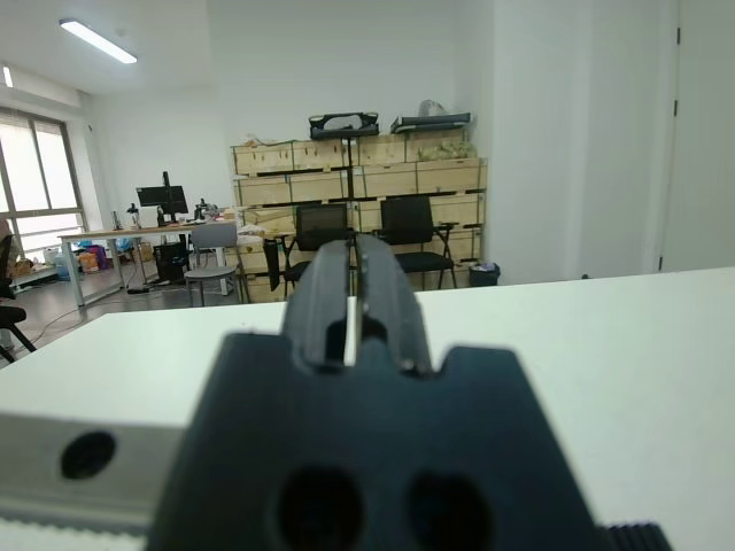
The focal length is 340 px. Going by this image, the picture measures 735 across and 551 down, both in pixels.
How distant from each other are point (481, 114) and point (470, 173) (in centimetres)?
42.2

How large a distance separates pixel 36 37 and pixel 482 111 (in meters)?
4.154

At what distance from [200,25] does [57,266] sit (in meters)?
3.027

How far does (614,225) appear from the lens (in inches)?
95.33

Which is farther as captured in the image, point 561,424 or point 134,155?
point 134,155

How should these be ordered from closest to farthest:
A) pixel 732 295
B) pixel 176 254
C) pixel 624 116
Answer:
pixel 732 295, pixel 624 116, pixel 176 254

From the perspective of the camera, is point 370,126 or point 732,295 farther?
point 370,126

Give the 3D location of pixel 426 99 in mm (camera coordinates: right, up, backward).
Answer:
(639, 1504, -2847)

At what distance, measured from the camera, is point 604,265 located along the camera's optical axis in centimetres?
249.8

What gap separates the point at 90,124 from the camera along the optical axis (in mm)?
4207

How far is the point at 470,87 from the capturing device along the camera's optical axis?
260.8cm

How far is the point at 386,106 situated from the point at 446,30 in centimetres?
73.8

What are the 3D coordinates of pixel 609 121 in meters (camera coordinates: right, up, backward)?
(1.750, 1.061, -2.262)

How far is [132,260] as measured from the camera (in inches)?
151.62

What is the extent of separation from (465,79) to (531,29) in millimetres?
547

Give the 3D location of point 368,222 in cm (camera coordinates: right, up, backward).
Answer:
(13.9, 44.5, -270.6)

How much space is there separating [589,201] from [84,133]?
219.58 inches

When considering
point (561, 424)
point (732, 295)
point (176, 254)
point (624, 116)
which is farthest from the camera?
point (176, 254)

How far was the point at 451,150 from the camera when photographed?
269.8 centimetres

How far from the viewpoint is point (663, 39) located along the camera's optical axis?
2.091m

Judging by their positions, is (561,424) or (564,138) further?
(564,138)

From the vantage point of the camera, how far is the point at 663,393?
30.1 cm

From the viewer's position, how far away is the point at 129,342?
0.538 m
